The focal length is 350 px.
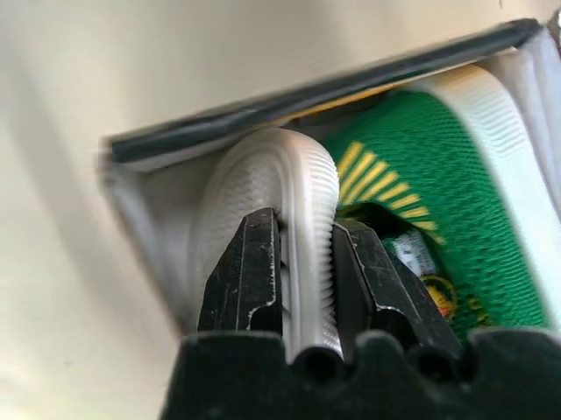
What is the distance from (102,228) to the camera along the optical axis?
12.0 centimetres

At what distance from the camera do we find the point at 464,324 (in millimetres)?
98

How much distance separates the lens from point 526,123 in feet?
0.34

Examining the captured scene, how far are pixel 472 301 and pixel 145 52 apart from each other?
0.450 ft

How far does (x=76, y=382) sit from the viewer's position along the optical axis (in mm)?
118

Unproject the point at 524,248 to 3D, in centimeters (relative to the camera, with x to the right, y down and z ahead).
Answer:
(6.9, 1.1, 9.6)

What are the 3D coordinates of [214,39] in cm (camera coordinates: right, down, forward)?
(-2.4, -6.7, 13.5)

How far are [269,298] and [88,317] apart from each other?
0.288 ft

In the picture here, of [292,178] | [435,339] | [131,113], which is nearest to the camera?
[435,339]

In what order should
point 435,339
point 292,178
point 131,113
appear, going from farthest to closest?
1. point 131,113
2. point 292,178
3. point 435,339

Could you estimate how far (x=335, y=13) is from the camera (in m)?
0.15

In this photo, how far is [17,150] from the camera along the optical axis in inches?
4.48

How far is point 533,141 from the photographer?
0.10 meters

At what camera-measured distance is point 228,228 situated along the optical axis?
11.1 cm

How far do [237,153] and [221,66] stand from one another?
4.5cm

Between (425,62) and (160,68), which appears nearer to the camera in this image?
(425,62)

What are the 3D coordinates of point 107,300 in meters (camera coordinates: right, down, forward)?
(-0.059, 0.032, 0.121)

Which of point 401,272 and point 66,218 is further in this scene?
point 66,218

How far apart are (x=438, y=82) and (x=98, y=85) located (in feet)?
0.37

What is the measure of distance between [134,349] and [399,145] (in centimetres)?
11.3

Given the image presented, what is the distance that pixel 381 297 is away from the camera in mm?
65
